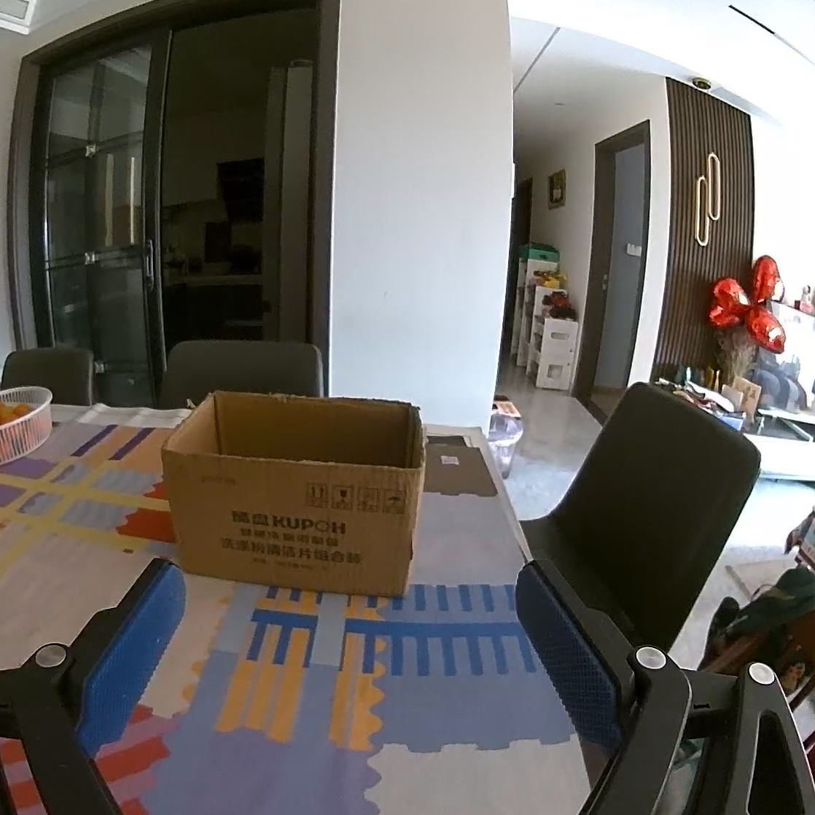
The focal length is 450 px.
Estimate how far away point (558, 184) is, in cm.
346.2
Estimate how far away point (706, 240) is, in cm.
167.9
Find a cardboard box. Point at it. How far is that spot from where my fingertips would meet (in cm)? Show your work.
Where the fingertips would meet: at (354, 557), depth ~ 12.9 cm
Cardboard box: at (293, 492), depth ~ 36.9 cm
Ahead = object depth - fingertip depth = 36.9 - 12.9 = 24.0 cm
Right of the fingertips ~ -4.9 cm
Down from the fingertips ~ 1.2 cm
Distance = sqrt(ahead**2 + right**2 + down**2) = sqrt(24.0**2 + (-4.9)**2 + 1.2**2) = 24.5 cm
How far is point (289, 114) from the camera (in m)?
1.379
